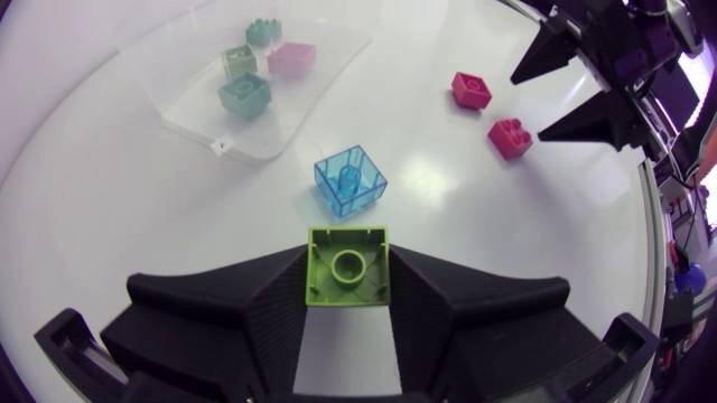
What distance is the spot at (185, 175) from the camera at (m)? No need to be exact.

approximately 0.16 m

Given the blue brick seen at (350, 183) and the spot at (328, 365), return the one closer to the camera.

the spot at (328, 365)

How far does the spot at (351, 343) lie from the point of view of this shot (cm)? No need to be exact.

approximately 12 cm

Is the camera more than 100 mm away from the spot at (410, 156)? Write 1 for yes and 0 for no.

1

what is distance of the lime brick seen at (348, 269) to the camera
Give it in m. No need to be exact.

approximately 0.10 m

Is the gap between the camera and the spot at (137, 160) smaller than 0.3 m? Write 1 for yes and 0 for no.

1

